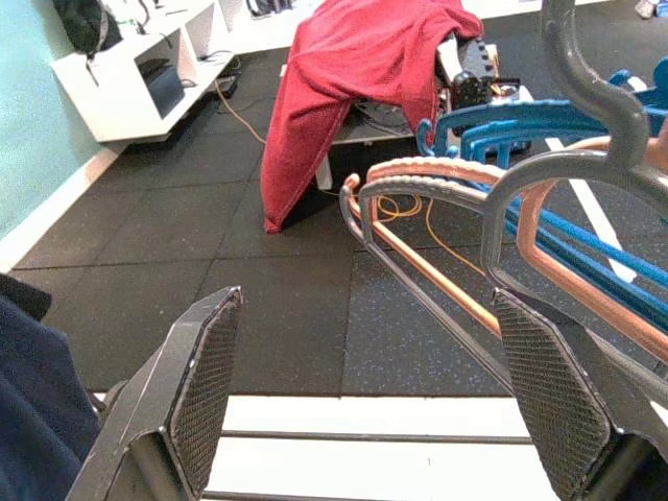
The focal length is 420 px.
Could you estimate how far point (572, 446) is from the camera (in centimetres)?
7.4

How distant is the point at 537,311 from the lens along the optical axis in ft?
0.291

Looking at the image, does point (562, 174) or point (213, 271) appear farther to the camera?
point (213, 271)

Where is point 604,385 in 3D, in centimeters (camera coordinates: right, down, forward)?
(4.6, 2.4, 7.0)

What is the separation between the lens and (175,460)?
6.8cm

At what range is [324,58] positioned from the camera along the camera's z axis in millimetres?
1152

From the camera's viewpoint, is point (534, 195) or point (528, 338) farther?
point (534, 195)

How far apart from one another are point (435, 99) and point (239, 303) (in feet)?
3.443

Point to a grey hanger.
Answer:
(585, 158)

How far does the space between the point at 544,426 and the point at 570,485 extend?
1.2 cm

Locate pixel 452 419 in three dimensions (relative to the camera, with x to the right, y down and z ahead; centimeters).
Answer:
(24.1, 35.3, 84.2)

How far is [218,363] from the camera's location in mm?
88

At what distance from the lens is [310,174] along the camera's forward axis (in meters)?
1.268

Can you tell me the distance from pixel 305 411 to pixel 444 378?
1.021ft

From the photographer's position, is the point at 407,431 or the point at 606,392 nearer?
the point at 606,392

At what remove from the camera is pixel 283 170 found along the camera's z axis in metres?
1.257

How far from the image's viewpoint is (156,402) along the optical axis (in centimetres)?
6.9

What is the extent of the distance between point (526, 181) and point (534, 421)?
0.071 metres
